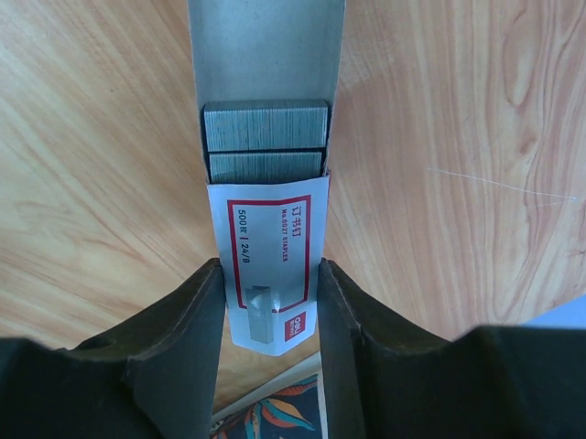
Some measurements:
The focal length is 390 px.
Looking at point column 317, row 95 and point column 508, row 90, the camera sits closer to point column 317, row 95.
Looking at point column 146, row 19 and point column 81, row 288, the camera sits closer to point column 146, row 19.
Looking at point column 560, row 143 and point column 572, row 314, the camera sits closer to point column 560, row 143.
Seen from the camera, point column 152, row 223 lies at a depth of 0.15 m.
